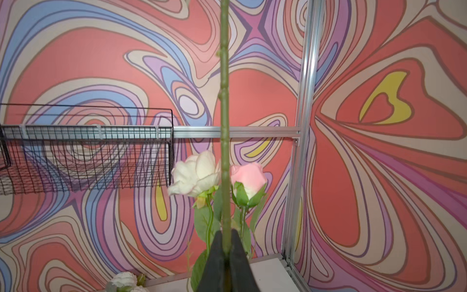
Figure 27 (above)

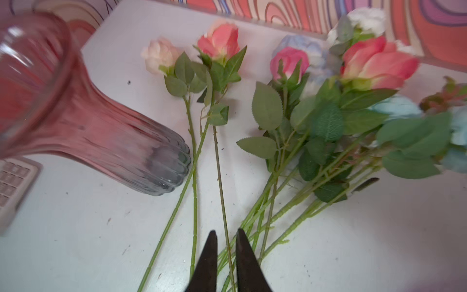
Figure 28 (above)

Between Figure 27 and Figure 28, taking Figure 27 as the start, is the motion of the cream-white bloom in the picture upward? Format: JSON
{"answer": "yes"}

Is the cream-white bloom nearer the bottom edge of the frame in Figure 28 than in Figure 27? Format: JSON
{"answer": "no"}

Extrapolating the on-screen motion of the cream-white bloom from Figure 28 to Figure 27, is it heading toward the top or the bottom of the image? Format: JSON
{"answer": "the bottom"}

